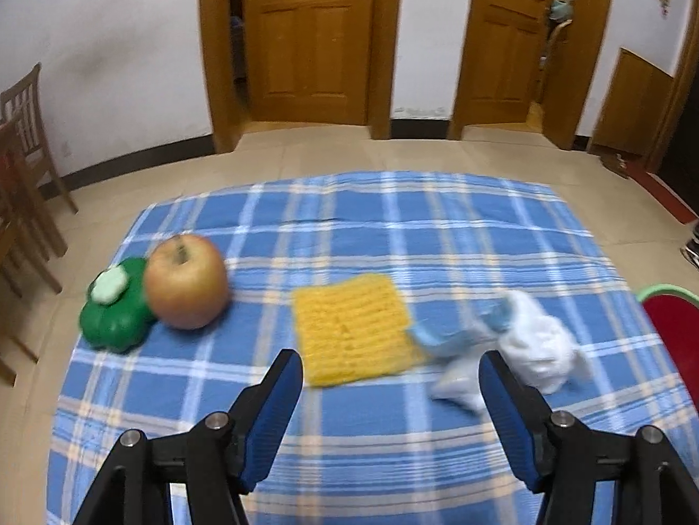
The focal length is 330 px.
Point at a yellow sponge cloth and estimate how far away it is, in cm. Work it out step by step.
Position in the image: (349, 325)
Opposite edges: (298, 341), (409, 317)
Apparent size = √((409 − 298)² + (341 − 317)²) = 114 px
Physical size ≈ 7.8 cm
Distance from the camera = focal length × physical size / apparent size = 330 × 7.8 / 114 = 22.6 cm
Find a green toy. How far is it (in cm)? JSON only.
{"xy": [116, 318], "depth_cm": 18.2}
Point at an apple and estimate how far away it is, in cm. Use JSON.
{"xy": [187, 291], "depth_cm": 18.4}
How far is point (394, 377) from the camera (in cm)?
20.7
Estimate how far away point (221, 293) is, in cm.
20.9
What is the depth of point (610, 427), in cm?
18.1
